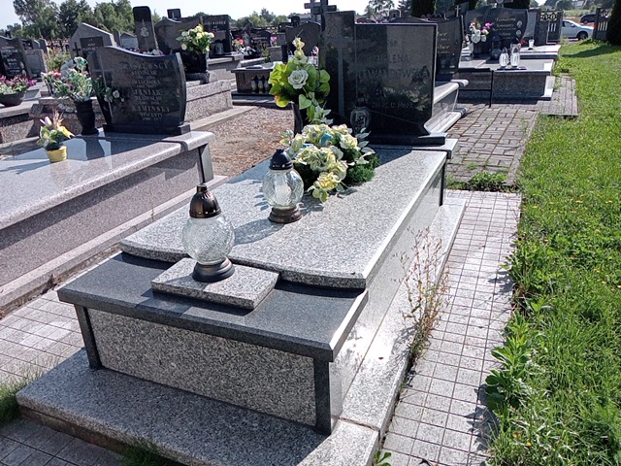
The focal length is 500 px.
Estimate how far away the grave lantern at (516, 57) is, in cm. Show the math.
Edges: (515, 43), (514, 67)
Actual size ~ 33.5 cm
Apparent size = sqrt((515 - 514)**2 + (67 - 43)**2) = 24 px
Depth = focal length * actual size / apparent size = 500 * 33.5 / 24 = 697.9 cm
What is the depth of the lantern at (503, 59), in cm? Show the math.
Edges: (503, 47), (503, 68)
Actual size ~ 29.0 cm
Apparent size = 68 - 47 = 21 px
Depth = focal length * actual size / apparent size = 500 * 29.0 / 21 = 690.5 cm
